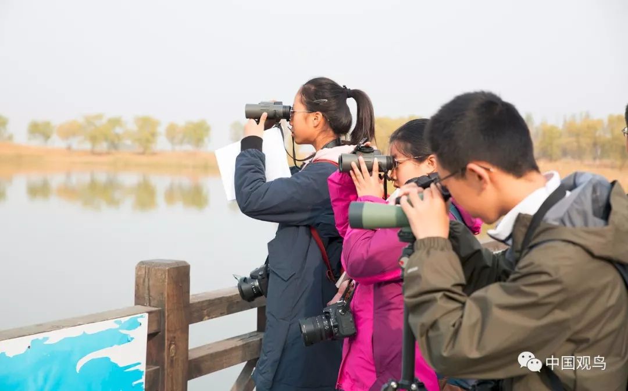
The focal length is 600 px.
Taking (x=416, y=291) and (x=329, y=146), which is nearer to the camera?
(x=416, y=291)

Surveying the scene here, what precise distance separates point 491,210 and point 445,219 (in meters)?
0.09

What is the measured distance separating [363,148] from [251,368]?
1.28 metres

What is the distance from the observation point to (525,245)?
110 cm

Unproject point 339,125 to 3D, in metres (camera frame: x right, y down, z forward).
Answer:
(0.10, -0.26, 2.23)

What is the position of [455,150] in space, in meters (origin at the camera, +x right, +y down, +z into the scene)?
(0.27, -0.09, 1.17)

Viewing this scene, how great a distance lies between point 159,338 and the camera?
2.13 meters

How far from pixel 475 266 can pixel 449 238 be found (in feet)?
0.27

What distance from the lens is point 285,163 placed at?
225 cm

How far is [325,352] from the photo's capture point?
2.10 metres

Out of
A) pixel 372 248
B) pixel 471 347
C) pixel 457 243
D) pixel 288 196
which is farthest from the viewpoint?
pixel 288 196

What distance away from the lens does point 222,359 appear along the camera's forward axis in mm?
2408

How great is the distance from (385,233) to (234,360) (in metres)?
1.18

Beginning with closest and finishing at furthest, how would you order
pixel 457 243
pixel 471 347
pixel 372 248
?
pixel 471 347, pixel 457 243, pixel 372 248

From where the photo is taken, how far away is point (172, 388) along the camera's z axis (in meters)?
2.16

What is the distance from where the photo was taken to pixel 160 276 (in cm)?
213

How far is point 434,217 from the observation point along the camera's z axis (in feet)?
3.79

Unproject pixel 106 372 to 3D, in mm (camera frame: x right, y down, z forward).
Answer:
(-672, 572, 1958)

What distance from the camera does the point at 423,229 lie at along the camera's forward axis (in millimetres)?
1147

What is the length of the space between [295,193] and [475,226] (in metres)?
0.59

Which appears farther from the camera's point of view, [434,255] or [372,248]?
[372,248]

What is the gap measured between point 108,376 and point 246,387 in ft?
2.51

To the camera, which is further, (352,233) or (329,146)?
(329,146)
